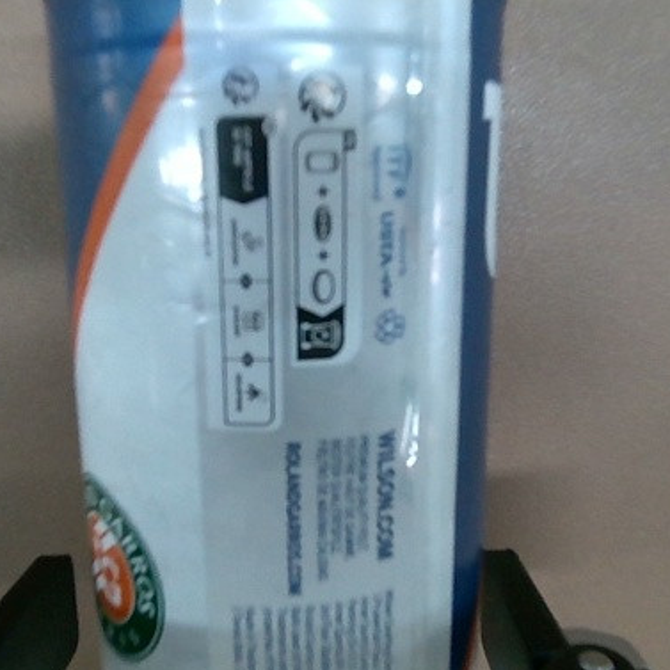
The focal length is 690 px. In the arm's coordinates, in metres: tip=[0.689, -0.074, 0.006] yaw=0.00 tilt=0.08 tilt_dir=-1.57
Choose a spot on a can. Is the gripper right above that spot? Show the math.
Can: pixel (278, 54)
Where the gripper would land: (281, 539)
Offset right in the picture ~ 0.004 m
Offset up in the picture ~ 0.107 m
Picture right, in the arm's axes = (cos(yaw), sin(yaw)) = (cos(0.00), sin(0.00)) = (1.000, 0.000)
Picture up, in the arm's axes = (-sin(yaw), cos(yaw)) = (0.000, 1.000)
Move = offset right * picture right + offset up * picture up = 0.004 * (1.000, 0.000) + 0.107 * (0.000, 1.000) = (0.004, 0.107) m
New position = tip + move = (0.689, -0.074) + (0.004, 0.107) = (0.693, 0.033) m
Length of the move = sqrt(0.004**2 + 0.107**2) = 0.107 m
Lined up (within 0.02 m)? 0.107 >= 0.02, so no
